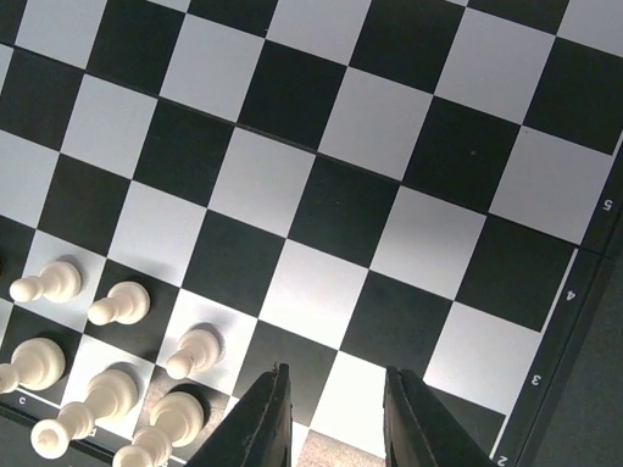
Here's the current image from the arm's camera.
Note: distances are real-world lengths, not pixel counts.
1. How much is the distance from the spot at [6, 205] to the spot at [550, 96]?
20.6 cm.
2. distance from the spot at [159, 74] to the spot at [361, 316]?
11.5 cm.
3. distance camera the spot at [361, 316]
17.1 cm.
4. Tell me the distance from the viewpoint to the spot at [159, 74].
17.7 cm.
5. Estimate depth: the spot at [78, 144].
18.3 cm.
